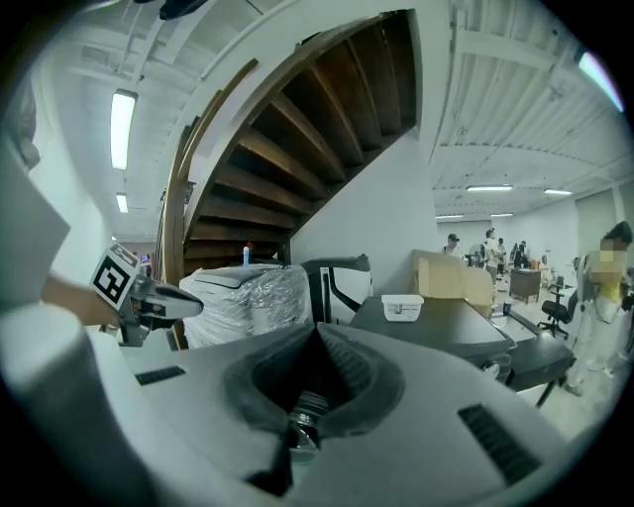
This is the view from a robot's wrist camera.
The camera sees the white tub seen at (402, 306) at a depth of 0.51 m.
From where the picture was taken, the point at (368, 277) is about 1.17 m away.
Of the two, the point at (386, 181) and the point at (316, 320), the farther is the point at (386, 181).
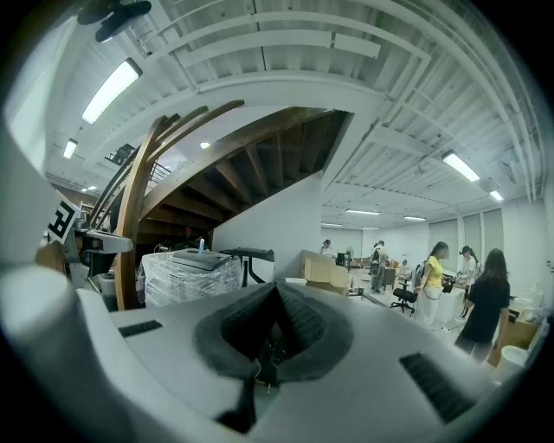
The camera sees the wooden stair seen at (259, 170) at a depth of 1.34 m.
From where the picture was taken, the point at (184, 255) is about 0.75 m away.
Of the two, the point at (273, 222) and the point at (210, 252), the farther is the point at (273, 222).
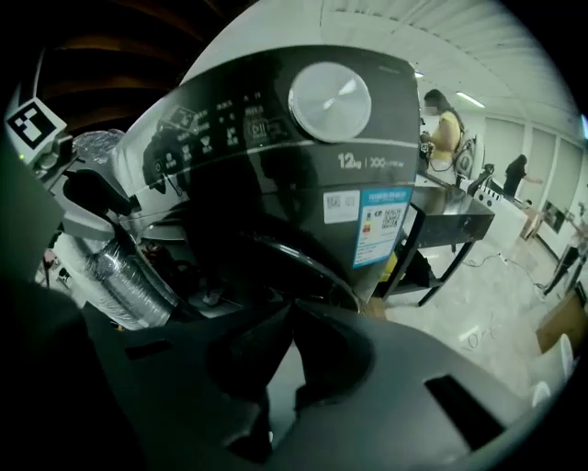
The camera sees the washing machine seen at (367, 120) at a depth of 0.08 m.
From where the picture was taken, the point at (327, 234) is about 0.16 m away.
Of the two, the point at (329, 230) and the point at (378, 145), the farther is the point at (329, 230).
